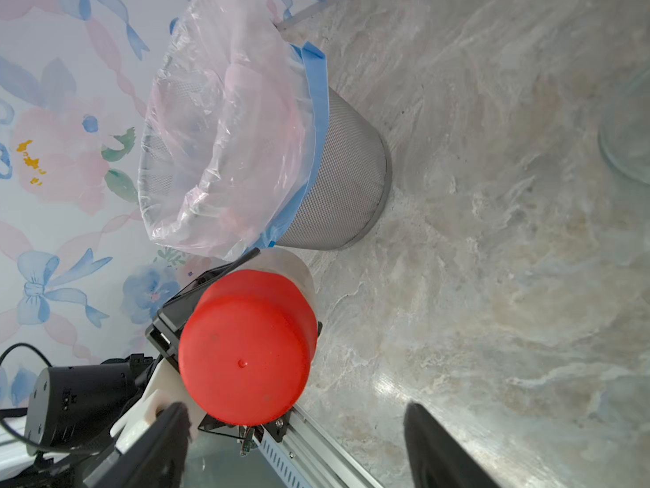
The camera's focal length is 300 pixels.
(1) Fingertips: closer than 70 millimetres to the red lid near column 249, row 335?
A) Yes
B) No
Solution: A)
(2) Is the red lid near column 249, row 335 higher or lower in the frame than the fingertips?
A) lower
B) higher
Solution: B)
